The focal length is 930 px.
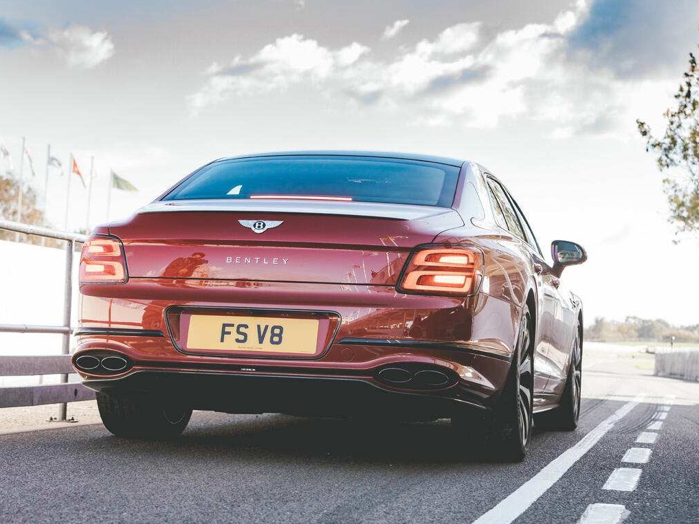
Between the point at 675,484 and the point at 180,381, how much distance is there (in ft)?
8.30

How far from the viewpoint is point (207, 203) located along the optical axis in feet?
15.7

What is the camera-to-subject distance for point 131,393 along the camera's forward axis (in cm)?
460

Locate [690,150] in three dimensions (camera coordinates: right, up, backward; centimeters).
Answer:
(926, 304, -2523)

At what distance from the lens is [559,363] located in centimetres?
678

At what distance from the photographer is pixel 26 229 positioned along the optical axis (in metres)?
6.89

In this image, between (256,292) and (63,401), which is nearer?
(256,292)

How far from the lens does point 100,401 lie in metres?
5.41

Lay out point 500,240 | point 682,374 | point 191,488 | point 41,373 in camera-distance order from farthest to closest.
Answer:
1. point 682,374
2. point 41,373
3. point 500,240
4. point 191,488

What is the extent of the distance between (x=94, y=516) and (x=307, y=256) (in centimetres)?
152

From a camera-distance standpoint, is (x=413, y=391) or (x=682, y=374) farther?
(x=682, y=374)

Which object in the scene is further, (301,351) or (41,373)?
(41,373)

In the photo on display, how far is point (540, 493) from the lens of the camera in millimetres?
4234

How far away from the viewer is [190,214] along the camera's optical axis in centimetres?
453

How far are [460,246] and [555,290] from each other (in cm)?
245

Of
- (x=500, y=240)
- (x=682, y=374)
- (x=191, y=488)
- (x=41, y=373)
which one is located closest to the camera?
(x=191, y=488)

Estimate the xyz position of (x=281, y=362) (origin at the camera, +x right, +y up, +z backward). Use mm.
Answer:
(-314, -467, -4293)

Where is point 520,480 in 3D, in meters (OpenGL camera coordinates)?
(0.85, -1.08, -4.60)

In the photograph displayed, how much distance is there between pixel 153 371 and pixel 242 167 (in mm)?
1566

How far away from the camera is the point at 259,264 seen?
4.34 metres

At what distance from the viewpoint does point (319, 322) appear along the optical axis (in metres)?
4.27

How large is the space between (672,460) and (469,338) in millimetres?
2221

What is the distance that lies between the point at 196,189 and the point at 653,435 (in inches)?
172
